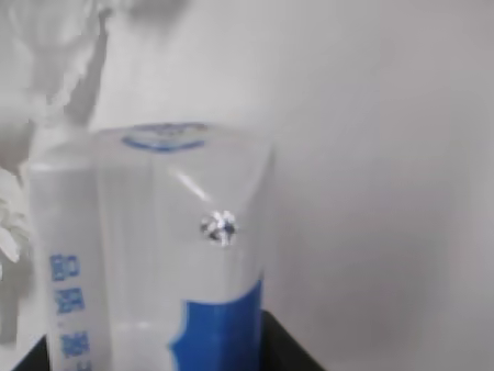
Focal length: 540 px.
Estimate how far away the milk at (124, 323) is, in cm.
9.1
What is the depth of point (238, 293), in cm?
8.4
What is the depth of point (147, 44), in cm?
20.1
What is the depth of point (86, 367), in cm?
9.0
